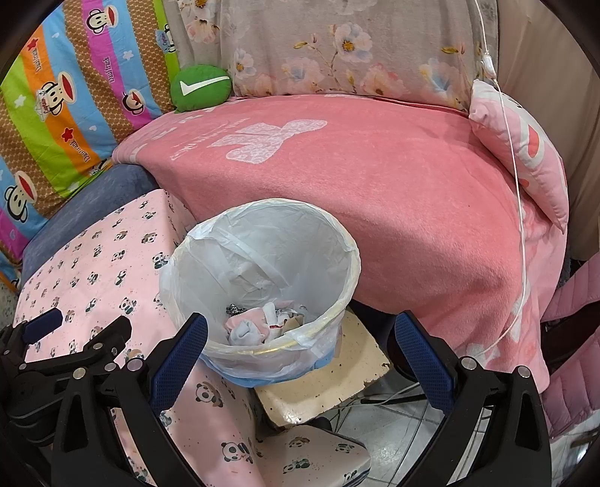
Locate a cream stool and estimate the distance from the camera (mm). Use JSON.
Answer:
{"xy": [338, 378], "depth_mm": 399}

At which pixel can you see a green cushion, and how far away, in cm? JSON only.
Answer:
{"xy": [201, 88], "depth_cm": 92.6}

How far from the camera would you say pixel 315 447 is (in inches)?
9.51

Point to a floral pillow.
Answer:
(338,53)

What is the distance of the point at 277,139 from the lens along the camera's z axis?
482 millimetres

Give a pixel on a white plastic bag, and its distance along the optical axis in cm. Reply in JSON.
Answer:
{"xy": [263, 240], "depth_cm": 40.3}

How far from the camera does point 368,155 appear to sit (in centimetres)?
39.2

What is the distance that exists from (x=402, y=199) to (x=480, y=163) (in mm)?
272

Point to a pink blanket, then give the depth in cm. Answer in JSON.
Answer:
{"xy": [375, 180], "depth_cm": 33.5}

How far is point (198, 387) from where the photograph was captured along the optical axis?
0.624 ft

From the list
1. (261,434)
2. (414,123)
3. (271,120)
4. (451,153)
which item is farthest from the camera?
(271,120)

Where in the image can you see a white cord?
(519,210)

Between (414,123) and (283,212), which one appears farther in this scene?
(414,123)

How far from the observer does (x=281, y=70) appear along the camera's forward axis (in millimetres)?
819

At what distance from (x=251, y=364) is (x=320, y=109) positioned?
2.301 ft

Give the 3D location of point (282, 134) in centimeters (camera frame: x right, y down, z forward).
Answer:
(-4.6, -28.0, 50.1)

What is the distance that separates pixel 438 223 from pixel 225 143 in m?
0.490

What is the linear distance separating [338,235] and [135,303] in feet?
0.999

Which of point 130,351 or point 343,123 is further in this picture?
point 343,123

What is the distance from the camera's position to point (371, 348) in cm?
43.4

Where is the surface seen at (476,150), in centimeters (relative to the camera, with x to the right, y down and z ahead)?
(41.3, -24.2, 39.3)

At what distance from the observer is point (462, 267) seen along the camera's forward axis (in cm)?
24.5

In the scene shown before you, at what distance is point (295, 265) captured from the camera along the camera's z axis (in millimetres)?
442
